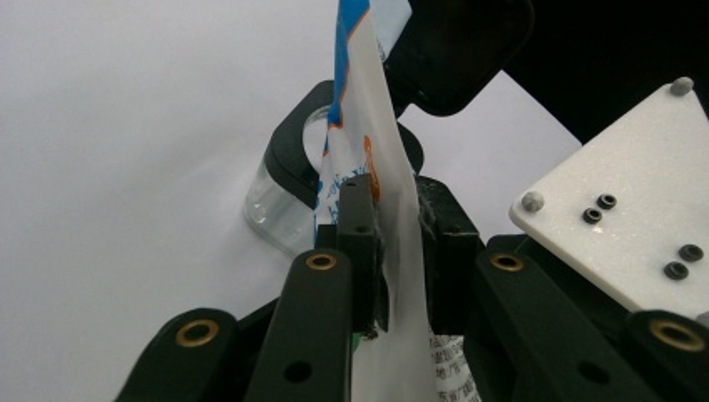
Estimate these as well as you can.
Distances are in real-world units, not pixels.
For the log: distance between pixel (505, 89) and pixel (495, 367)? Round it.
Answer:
0.45m
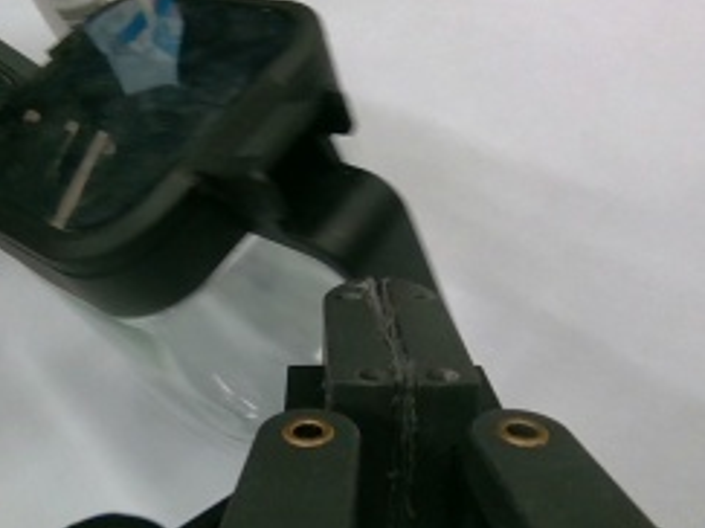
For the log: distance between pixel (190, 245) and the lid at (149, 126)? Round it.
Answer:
0.03m
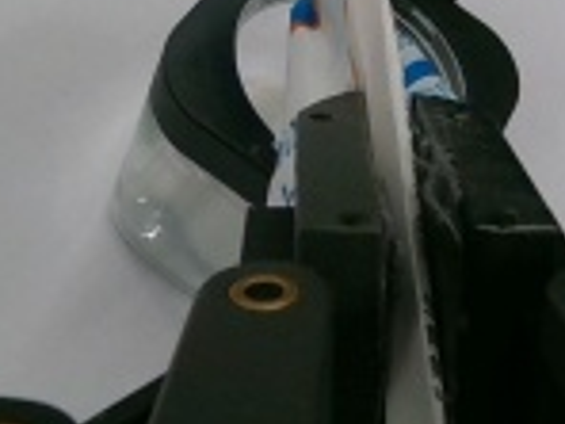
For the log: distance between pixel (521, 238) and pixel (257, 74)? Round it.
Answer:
0.11m
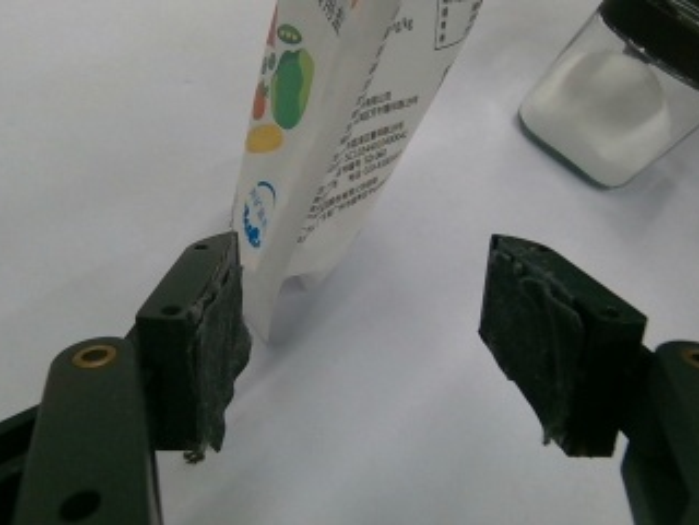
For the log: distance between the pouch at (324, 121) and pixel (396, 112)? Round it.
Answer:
0.04m
